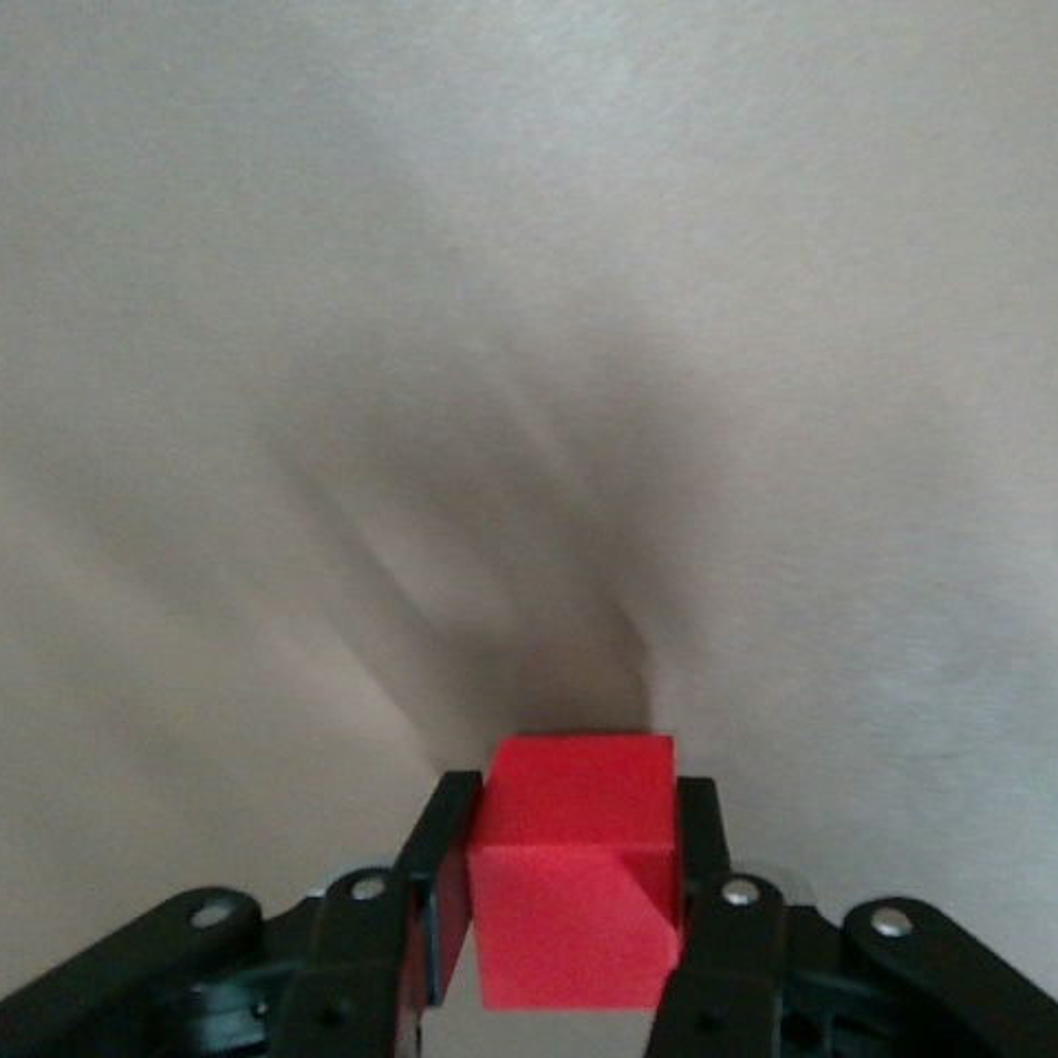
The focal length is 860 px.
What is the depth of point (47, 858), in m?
0.19
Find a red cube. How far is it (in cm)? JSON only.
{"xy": [571, 867], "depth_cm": 13.5}
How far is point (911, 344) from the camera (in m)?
0.15
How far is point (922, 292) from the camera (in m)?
0.15
